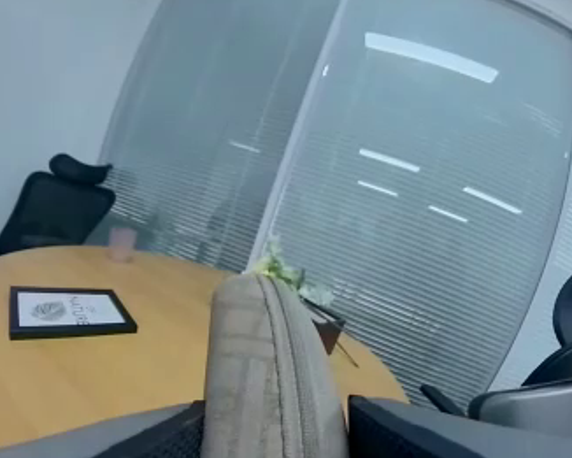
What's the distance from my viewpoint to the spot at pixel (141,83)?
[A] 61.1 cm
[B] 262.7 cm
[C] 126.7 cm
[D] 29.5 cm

[C] 126.7 cm

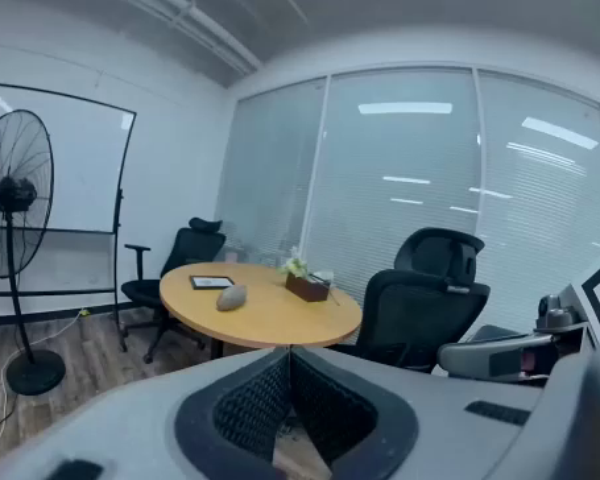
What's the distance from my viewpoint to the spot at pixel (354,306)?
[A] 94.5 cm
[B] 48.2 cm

[A] 94.5 cm

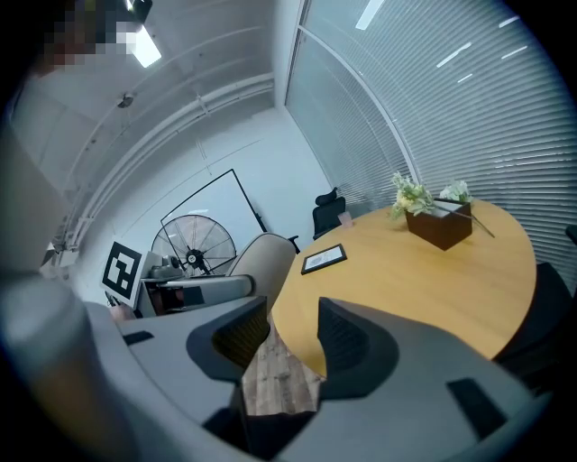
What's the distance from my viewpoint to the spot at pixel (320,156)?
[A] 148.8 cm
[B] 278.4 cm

[A] 148.8 cm

